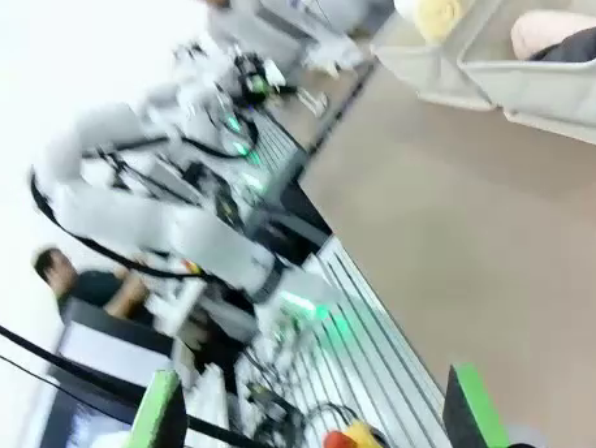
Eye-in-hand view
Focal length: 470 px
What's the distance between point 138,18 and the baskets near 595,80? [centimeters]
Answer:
Straight line: 446 cm.
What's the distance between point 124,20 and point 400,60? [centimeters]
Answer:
Straight line: 407 cm.
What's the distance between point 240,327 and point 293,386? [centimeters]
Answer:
Straight line: 158 cm.
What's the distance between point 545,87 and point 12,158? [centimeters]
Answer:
Straight line: 489 cm.
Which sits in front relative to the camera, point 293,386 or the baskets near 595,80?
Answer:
Should be the baskets near 595,80.
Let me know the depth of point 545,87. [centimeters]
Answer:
Point 545,87 sits about 44 cm away.
